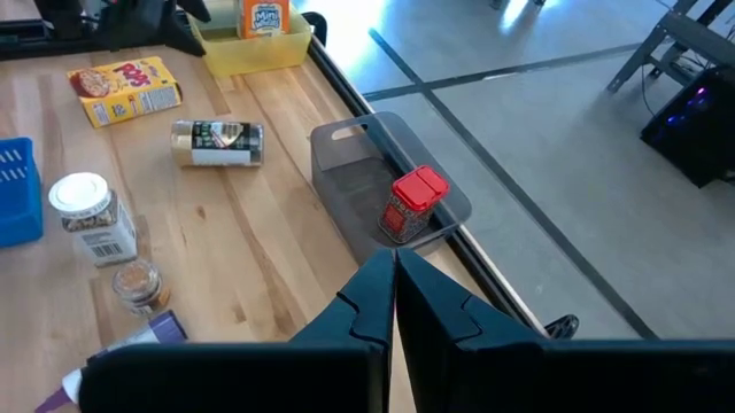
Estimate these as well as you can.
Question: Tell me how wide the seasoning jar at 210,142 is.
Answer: 56 mm.

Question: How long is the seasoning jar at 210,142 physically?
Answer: 111 mm.

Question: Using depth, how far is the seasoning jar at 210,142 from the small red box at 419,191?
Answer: 267 mm.

